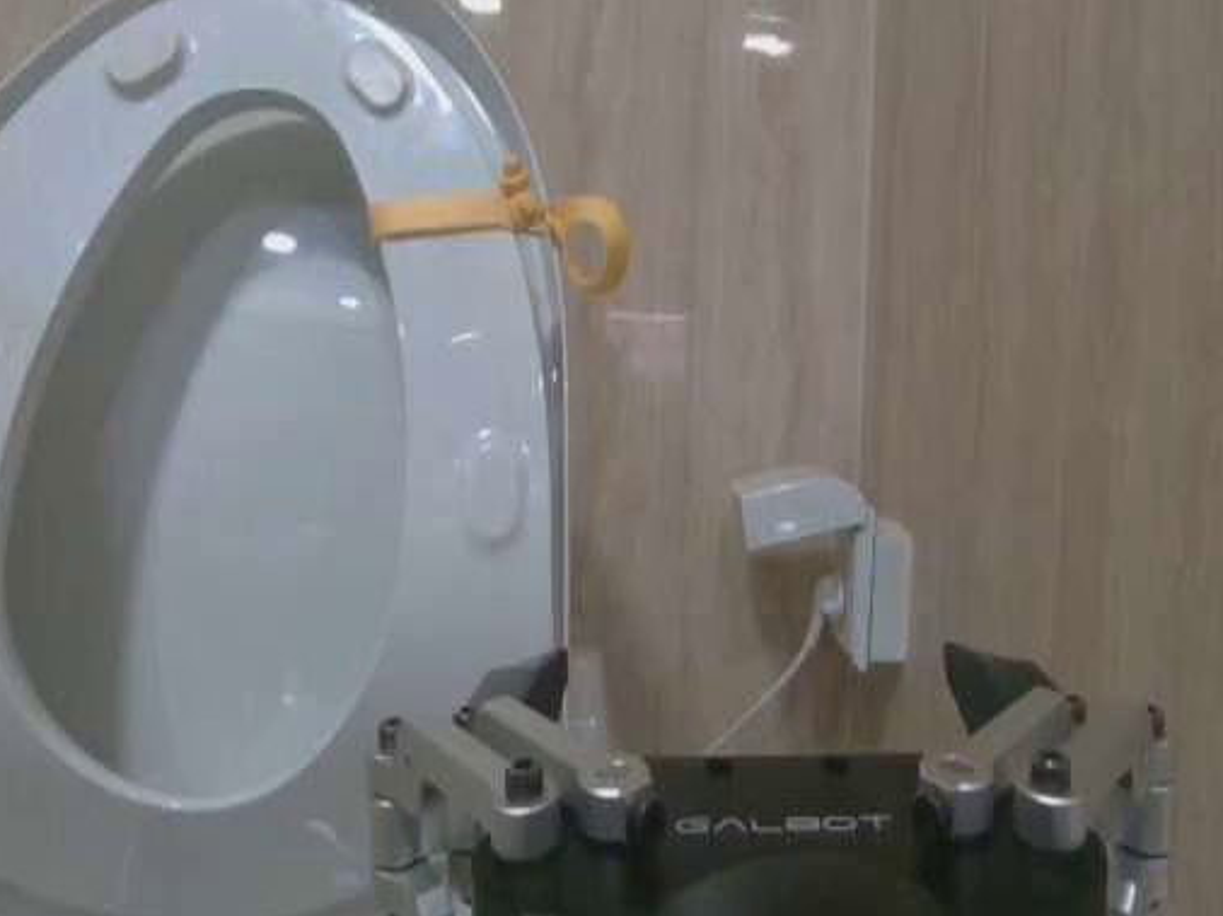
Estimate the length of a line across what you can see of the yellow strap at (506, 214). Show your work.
Actual size ≈ 12.1 cm
Edges: (425, 195), (630, 245)
Apparent size = √((630 − 425)² + (245 − 195)²) = 211 px
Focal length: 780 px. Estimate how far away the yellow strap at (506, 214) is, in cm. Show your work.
Distance = focal length × actual size ÷ apparent size = 780 × 12.1 ÷ 211 = 44.7 cm
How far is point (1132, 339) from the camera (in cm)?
47.3
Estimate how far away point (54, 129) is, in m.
0.444
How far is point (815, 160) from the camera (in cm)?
83.2
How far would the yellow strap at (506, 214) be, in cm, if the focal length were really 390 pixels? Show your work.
Distance = focal length × actual size ÷ apparent size = 390 × 12.1 ÷ 211 = 22.4 cm
